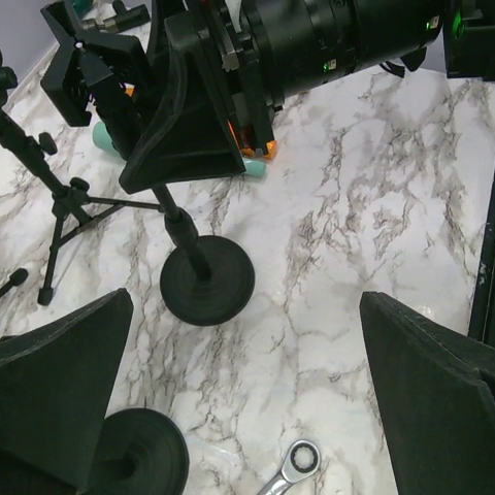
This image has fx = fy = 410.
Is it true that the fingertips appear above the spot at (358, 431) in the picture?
Yes

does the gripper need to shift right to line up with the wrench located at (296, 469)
Yes

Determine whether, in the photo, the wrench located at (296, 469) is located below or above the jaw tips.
Below

